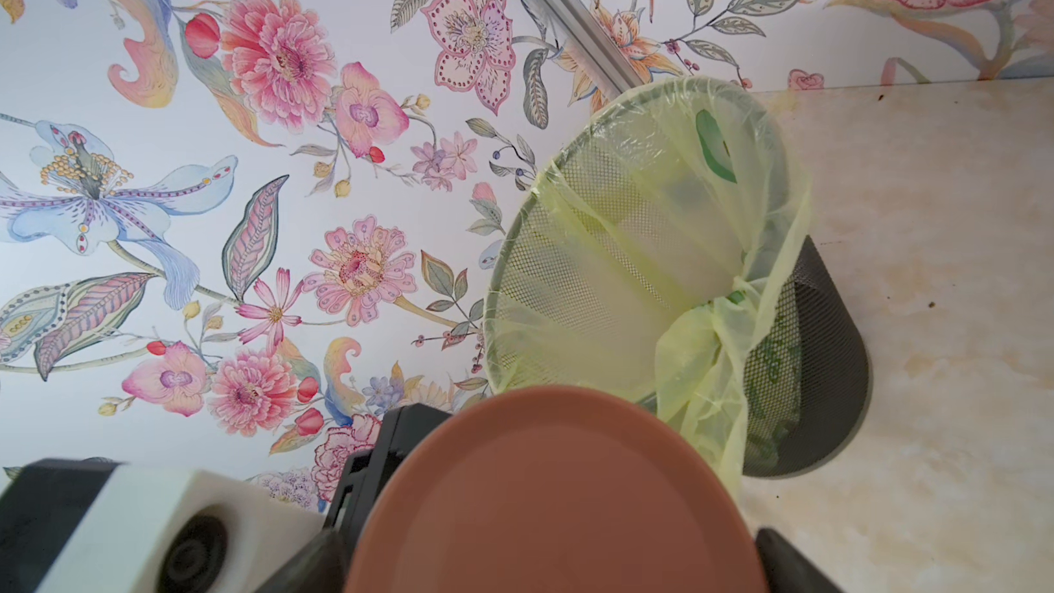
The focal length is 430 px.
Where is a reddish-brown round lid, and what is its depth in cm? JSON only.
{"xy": [556, 585], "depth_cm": 7.7}
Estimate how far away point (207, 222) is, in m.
0.530
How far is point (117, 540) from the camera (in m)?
0.080
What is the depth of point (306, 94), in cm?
53.9
